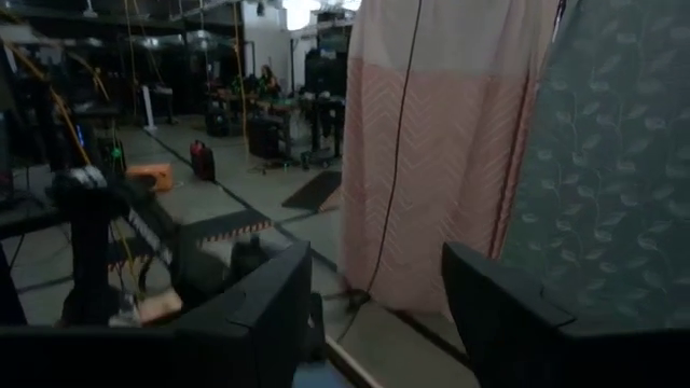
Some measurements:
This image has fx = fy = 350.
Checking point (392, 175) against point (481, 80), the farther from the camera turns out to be point (392, 175).
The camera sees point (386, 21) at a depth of 1.62 metres.
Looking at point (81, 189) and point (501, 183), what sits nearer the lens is point (81, 189).
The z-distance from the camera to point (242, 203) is 3.62 metres.
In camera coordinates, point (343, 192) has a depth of 1.99 metres.
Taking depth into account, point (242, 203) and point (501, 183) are 2.66 metres apart.
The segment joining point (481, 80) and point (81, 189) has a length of 1.52 metres.
